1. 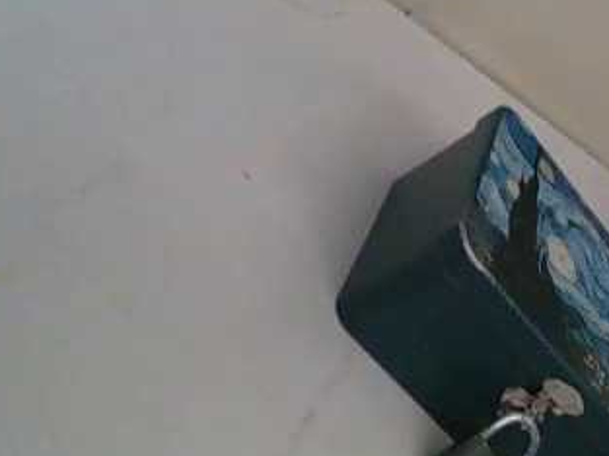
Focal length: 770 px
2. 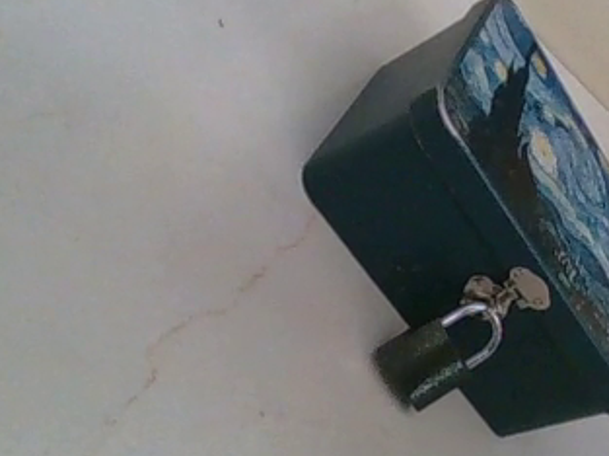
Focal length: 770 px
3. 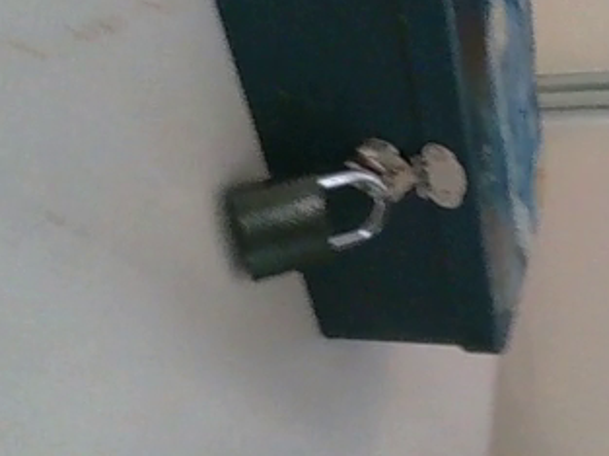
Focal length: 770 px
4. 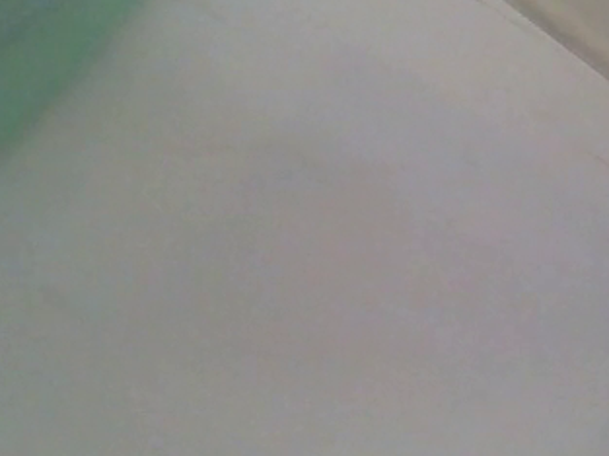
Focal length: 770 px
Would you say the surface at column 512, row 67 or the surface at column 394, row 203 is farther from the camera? the surface at column 512, row 67
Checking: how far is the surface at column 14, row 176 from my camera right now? roughly 0.251 m
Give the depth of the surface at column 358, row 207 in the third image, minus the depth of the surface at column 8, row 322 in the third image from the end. 0.044 m
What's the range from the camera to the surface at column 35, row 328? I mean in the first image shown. roughly 0.241 m
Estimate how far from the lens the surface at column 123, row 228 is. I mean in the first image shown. roughly 0.281 m
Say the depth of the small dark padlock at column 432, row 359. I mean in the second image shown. roughly 0.308 m
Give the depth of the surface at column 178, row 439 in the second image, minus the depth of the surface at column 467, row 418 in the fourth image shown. -0.052 m
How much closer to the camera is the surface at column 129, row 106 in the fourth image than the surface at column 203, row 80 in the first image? 0.066 m
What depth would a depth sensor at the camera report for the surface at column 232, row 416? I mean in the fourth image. roughly 0.247 m
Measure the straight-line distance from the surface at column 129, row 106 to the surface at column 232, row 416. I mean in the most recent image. roughly 0.115 m
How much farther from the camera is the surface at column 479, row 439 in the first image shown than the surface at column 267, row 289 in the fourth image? 0.044 m
